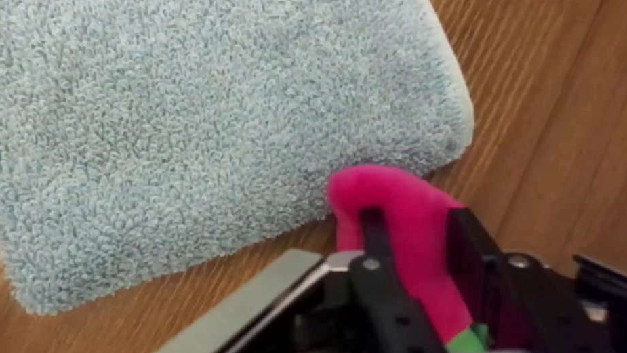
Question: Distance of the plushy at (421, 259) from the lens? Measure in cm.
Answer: Maybe 16.6 cm.

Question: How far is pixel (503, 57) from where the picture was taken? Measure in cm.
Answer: Around 20.1 cm.

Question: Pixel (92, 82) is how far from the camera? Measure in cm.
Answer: 16.7 cm from the camera.

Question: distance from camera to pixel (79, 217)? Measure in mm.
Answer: The camera is 166 mm from pixel (79, 217).

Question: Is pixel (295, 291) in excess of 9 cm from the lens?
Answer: yes

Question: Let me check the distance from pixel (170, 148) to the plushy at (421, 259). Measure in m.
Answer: I'd say 0.093 m.

